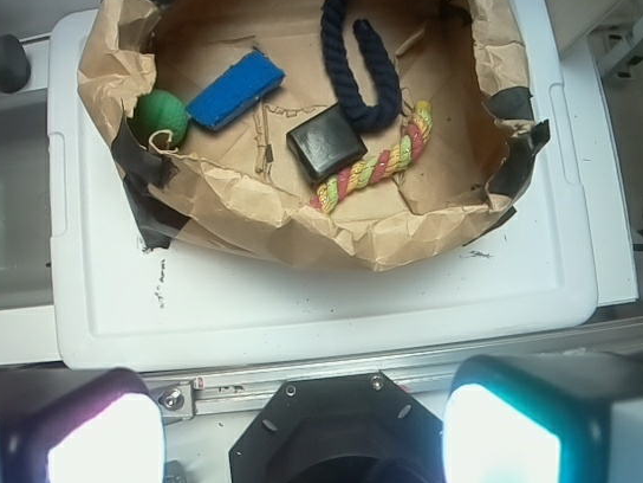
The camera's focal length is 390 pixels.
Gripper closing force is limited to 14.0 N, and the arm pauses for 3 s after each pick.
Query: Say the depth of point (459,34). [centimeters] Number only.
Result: 27.9
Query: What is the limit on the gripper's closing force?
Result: The gripper's closing force is limited to 14.0 N.
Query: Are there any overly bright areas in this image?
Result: Yes, there are two glowing, washed-out areas near the bottom left and bottom right.
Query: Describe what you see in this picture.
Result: An open brown paper container patched with black tape sits on a white plastic surface and holds a green ball, a blue block, a shiny black block, a dark rope and a multicoloured rope, with parts of the gripper along the bottom edge.
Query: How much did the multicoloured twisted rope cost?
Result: The photo doesn't show what the rope cost, so I can't tell.
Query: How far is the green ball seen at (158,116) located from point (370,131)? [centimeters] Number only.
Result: 15.1
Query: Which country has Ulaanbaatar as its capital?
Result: Ulaanbaatar is the capital of Mongolia.
